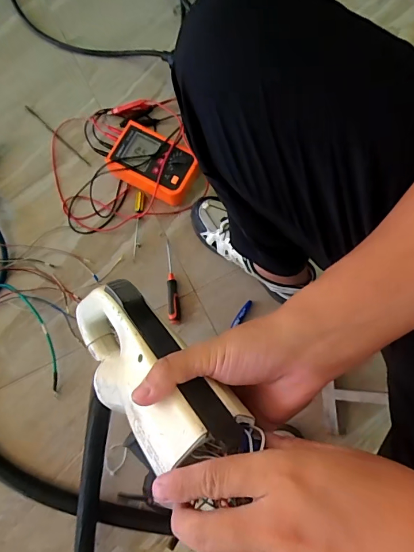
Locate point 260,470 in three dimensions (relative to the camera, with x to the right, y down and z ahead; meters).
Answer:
(0.028, 0.102, 0.208)

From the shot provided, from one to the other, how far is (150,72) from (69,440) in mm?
758

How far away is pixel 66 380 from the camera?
2.416ft

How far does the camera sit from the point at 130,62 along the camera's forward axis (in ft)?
2.819

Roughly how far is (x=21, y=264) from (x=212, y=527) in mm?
689

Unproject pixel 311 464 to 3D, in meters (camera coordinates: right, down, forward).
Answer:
(0.054, 0.097, 0.204)

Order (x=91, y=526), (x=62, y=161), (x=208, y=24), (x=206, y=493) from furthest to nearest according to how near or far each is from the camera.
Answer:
(x=62, y=161)
(x=91, y=526)
(x=208, y=24)
(x=206, y=493)

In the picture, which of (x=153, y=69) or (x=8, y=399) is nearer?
(x=8, y=399)

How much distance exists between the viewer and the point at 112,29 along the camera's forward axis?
3.049ft

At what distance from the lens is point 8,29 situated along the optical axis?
2.925ft

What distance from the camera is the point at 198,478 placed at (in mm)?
224

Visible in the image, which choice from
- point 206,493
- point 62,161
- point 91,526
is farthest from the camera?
point 62,161

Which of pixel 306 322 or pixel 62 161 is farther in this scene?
pixel 62 161

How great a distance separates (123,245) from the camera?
77.6 cm

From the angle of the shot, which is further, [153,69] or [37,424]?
[153,69]

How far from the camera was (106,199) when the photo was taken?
862 mm

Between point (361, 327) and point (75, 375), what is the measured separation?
61.1cm

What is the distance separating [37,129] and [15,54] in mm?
177

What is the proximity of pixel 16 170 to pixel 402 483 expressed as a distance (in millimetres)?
891

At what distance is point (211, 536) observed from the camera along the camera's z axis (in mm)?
206

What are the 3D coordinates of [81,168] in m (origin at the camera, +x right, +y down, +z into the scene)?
(-0.260, -0.224, 0.825)

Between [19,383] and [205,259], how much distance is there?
41.7cm

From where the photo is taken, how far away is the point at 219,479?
218 millimetres
